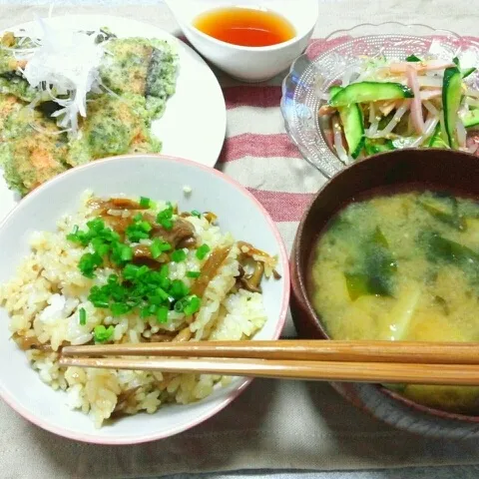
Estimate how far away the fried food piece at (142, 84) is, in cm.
35.6
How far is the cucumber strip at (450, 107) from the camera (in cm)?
33.2
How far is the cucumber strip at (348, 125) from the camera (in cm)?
33.1
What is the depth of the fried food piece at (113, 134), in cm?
32.8
